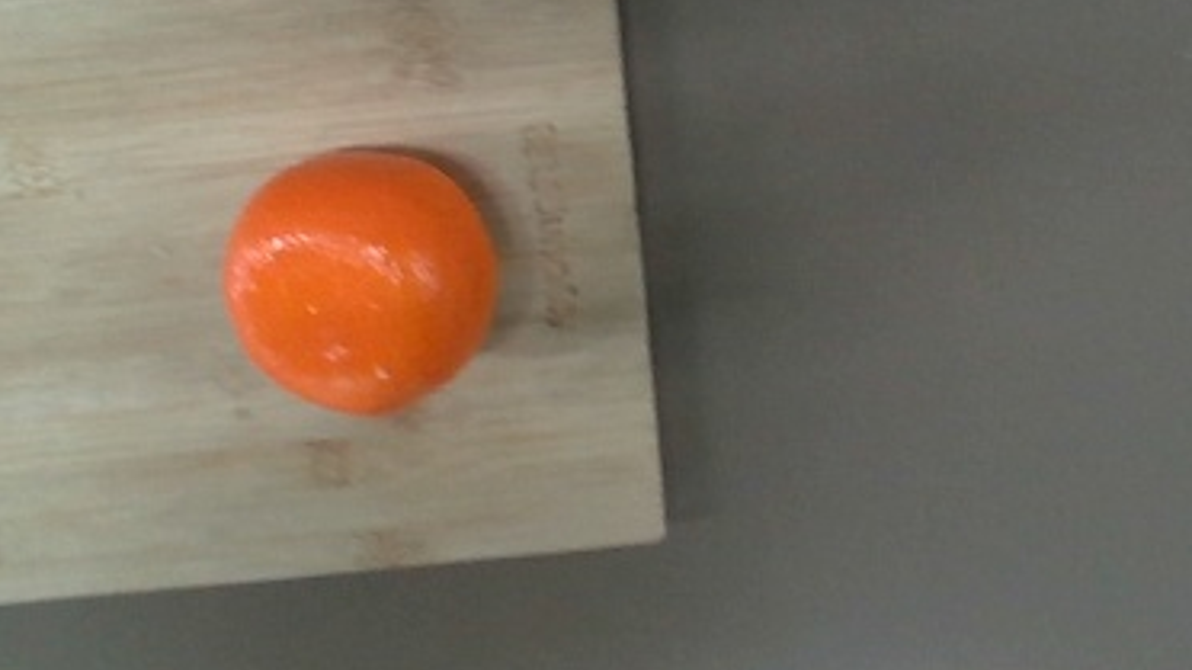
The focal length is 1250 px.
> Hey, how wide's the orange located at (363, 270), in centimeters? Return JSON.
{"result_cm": 7.2}
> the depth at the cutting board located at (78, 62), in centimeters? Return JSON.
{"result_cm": 35.8}
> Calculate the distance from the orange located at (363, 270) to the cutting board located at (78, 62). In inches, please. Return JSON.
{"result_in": 4.5}
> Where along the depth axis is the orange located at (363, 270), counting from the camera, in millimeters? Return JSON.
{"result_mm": 321}
